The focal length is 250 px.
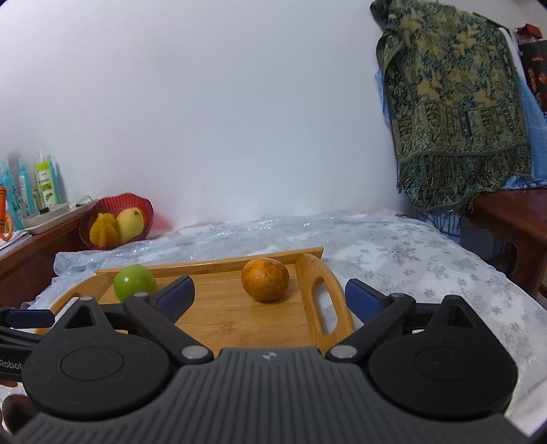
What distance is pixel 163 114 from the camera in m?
0.654

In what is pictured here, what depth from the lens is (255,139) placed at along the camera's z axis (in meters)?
0.678

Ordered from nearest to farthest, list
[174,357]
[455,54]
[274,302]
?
[174,357]
[274,302]
[455,54]

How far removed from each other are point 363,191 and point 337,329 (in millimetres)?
588

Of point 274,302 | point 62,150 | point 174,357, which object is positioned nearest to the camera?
point 174,357

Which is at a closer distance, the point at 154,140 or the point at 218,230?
the point at 218,230

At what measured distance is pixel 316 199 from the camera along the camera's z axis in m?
0.725

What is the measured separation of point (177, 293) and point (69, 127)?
933 millimetres

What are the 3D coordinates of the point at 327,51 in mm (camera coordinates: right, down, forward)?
(161, -473, 601)

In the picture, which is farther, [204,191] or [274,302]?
[204,191]

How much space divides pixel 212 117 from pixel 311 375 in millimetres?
708

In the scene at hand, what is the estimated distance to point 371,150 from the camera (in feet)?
2.238

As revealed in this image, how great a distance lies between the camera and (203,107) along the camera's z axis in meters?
0.650

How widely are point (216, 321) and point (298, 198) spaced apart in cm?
51.3

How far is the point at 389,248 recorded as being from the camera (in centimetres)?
39.4

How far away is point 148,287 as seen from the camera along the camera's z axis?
0.926ft

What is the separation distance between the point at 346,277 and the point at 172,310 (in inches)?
10.71

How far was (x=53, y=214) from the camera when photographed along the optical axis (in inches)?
19.18

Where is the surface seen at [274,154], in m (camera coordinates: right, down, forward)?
(0.008, -0.174, 0.690)

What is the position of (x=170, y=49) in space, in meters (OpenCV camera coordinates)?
(-0.300, -0.503, 0.594)

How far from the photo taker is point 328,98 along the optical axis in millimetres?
643

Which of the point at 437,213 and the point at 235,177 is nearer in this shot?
the point at 437,213

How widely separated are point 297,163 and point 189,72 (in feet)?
1.360
